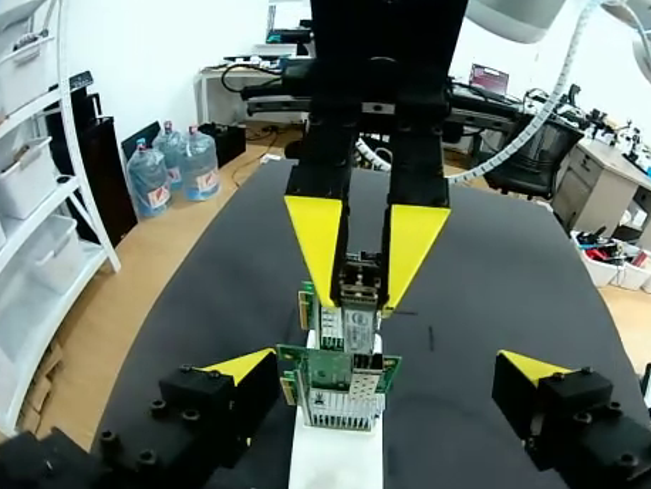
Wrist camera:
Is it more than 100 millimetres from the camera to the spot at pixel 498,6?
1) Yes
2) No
1) Yes
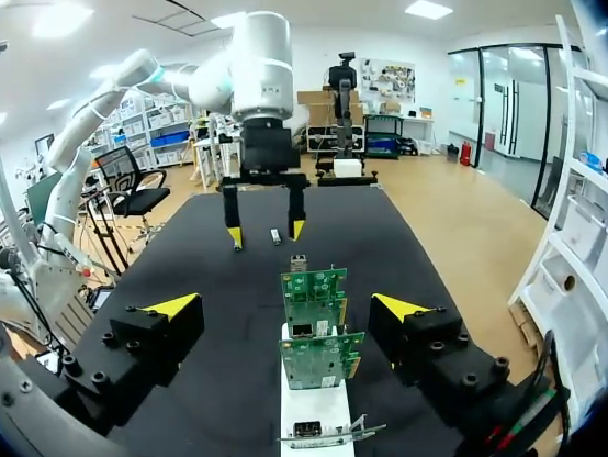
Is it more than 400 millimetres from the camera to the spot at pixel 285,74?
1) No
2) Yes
1) No
